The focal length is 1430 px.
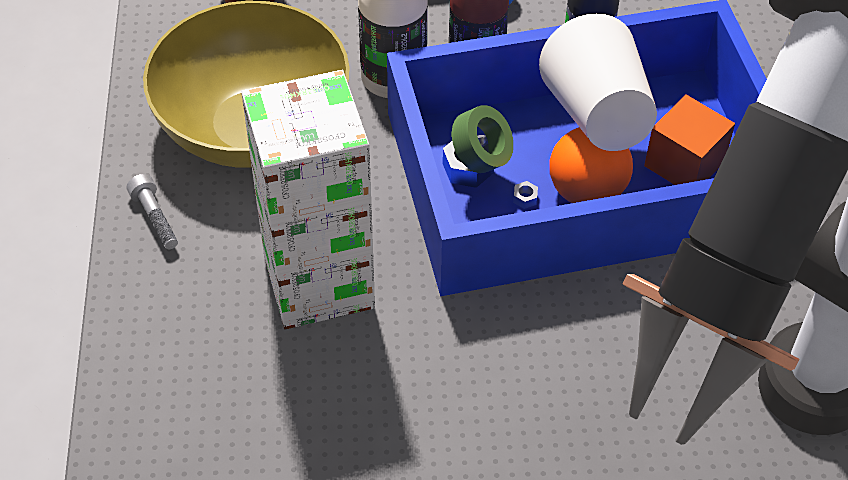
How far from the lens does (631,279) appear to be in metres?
0.697

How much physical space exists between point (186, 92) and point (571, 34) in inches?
13.46

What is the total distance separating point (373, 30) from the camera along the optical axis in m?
1.203

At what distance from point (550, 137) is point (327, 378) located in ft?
0.994

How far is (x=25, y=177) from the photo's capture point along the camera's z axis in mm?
2357

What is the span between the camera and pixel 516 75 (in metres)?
1.233

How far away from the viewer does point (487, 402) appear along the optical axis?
3.540 feet

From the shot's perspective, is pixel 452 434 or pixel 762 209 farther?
pixel 452 434

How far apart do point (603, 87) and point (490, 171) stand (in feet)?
0.486

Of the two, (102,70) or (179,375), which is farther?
(102,70)

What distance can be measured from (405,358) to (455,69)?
0.862 feet

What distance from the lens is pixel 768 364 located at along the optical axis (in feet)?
3.485

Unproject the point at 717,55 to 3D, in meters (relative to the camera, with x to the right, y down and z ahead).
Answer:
(0.256, -0.161, 1.245)

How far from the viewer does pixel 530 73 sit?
1236mm

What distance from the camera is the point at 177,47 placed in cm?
123.6

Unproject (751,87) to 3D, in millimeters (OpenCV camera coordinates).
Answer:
(271, -126, 1182)

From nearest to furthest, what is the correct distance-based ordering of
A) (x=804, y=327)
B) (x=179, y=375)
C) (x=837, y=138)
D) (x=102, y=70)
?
1. (x=837, y=138)
2. (x=804, y=327)
3. (x=179, y=375)
4. (x=102, y=70)

